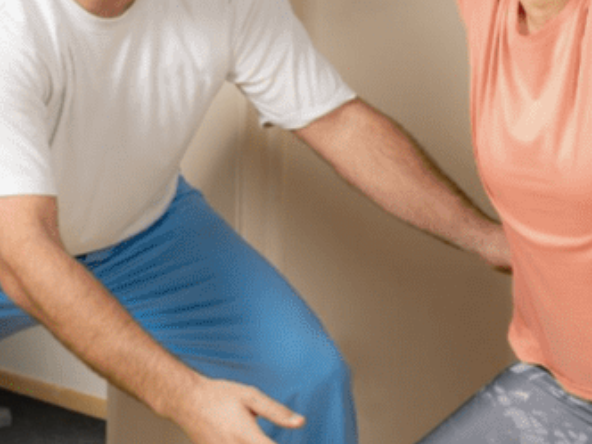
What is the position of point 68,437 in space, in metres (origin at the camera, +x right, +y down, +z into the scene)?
(-0.56, 0.53, 3.91)

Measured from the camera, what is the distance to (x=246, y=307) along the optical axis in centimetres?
226

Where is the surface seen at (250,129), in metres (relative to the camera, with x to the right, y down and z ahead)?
(-0.07, -0.15, 2.60)

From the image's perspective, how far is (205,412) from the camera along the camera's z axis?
1645 millimetres

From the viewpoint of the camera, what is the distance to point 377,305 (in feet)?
9.07

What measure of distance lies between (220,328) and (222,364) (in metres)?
0.05

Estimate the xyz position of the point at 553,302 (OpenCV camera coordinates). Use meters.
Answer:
(0.28, 0.09, 1.66)

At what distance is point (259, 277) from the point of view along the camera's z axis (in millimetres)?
2307

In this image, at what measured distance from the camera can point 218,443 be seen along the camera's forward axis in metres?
1.62

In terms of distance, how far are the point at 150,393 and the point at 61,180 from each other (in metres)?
0.53

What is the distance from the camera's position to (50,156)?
2.10 metres

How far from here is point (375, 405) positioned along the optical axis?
278cm

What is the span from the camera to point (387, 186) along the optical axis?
87.2 inches

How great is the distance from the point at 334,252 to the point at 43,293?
0.88 meters

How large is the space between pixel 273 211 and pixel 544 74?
3.35 ft

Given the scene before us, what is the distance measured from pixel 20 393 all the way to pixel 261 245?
207cm

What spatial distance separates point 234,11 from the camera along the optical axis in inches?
89.4

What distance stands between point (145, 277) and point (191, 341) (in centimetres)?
12
